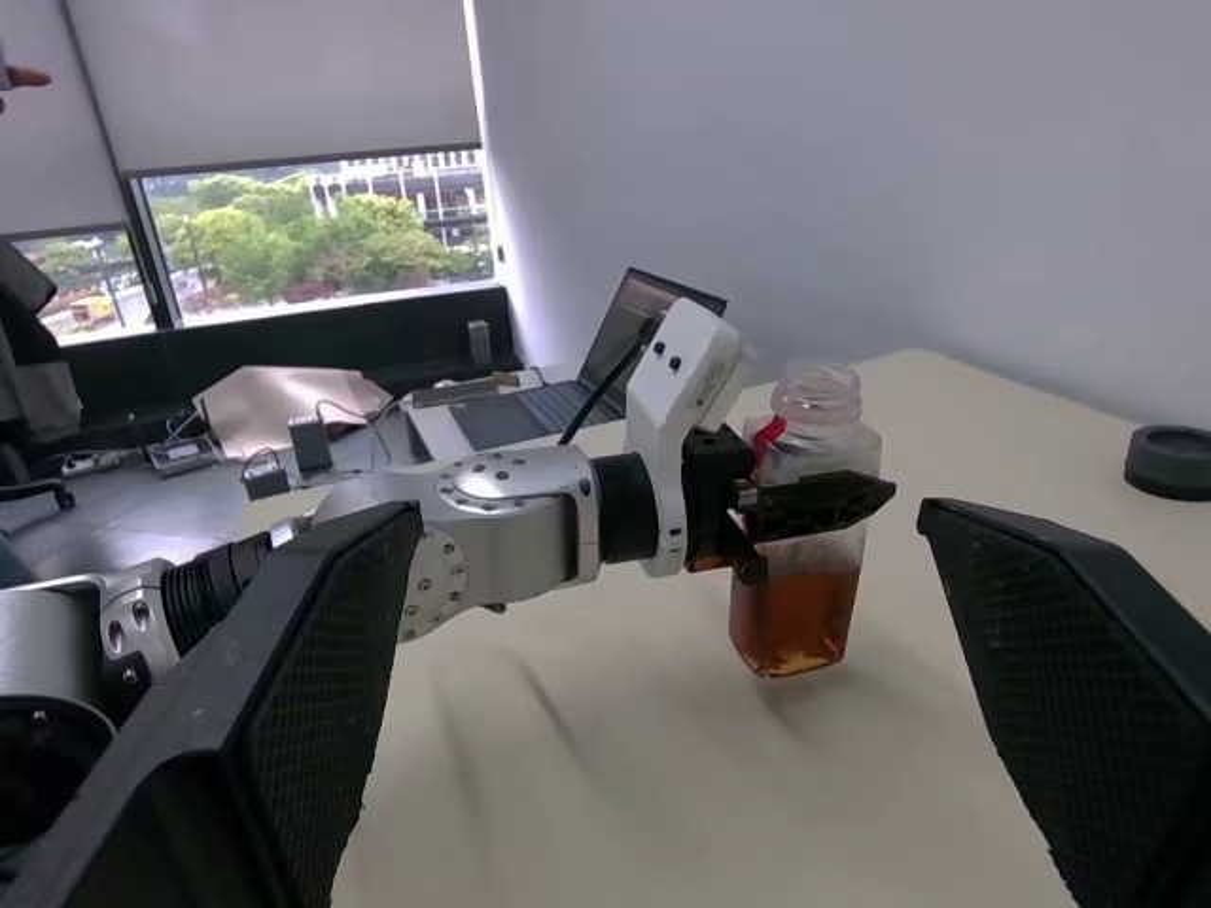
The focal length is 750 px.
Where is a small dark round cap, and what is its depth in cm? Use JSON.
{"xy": [1166, 464], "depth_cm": 52.5}
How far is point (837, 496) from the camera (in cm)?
30.7
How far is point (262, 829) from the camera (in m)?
0.060
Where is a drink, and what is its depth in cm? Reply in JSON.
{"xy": [788, 625], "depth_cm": 35.1}
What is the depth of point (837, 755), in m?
0.341
